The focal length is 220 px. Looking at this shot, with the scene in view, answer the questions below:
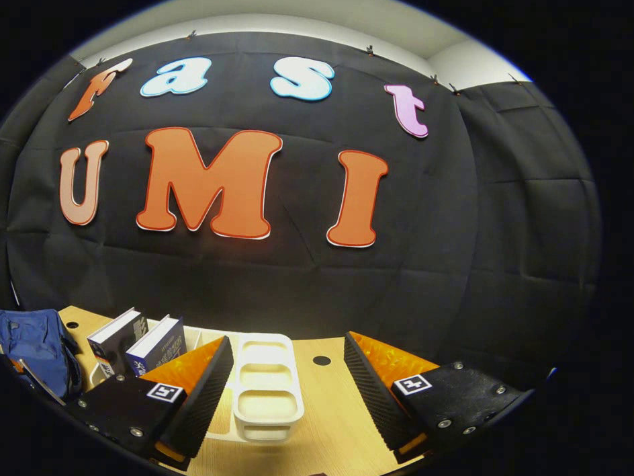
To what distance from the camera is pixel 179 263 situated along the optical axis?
46.7 cm

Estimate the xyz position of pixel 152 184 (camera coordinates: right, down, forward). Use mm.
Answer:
(-397, -157, 400)

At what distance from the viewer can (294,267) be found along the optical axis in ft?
1.80

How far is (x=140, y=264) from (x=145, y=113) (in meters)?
0.50

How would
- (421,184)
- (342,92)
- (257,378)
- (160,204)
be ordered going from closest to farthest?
(257,378), (160,204), (342,92), (421,184)

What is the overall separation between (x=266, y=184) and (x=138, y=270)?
17.52 inches

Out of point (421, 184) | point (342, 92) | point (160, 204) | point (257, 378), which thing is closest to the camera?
point (257, 378)

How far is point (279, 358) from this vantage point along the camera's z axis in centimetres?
31.4

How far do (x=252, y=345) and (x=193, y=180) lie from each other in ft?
1.41

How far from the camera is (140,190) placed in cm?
39.5

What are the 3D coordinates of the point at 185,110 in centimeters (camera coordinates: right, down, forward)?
(-32.8, -39.8, 40.0)

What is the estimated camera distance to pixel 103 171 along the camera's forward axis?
341 mm

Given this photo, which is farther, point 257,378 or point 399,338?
point 399,338

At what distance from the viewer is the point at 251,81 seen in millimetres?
443

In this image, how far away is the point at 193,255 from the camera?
471 mm

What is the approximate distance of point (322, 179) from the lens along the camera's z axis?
52.4 centimetres

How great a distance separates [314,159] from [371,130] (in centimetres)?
22.6

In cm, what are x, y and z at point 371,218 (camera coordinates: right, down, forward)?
(15.0, -6.1, 57.9)

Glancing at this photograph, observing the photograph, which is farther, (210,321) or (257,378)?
(210,321)

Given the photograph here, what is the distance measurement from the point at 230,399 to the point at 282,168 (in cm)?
61.2

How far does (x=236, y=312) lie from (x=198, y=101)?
688mm

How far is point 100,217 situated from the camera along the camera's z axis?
363 millimetres

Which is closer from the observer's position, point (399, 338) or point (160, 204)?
point (160, 204)
